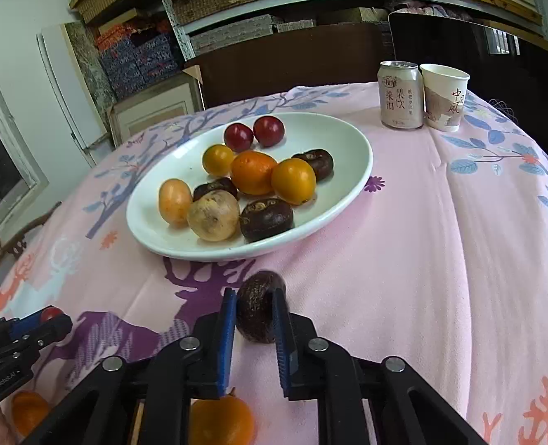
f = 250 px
(1) How far off is the spot at pixel 217,368 from whoever took this picture?
(1) 6.7 cm
(2) 63.6 cm
(3) 14.1 cm
(4) 30.0 cm
Solution: (1) 6.7 cm
(2) Let me know the depth of the spot at pixel 164,44.
(1) 100.5 cm
(2) 64.8 cm
Solution: (1) 100.5 cm
(3) What's the range from the camera to the spot at pixel 152,71?
(1) 111.6 cm
(2) 68.1 cm
Solution: (1) 111.6 cm
(4) Please verify whether the lens is less than 4.6 cm from the spot at pixel 211,422.
(1) Yes
(2) No
Solution: (2) No
(5) Is the spot at pixel 124,250 more in the foreground than the spot at pixel 286,261?
(1) No
(2) Yes
Solution: (1) No
(6) i need the depth for the spot at pixel 100,63
(1) 107.6 cm
(2) 188.7 cm
Solution: (1) 107.6 cm
(7) How far apart are the spot at pixel 152,71 and the spot at pixel 211,422 in real space, point to point?
(1) 311.3 cm
(2) 75.6 cm
(3) 153.4 cm
Solution: (3) 153.4 cm
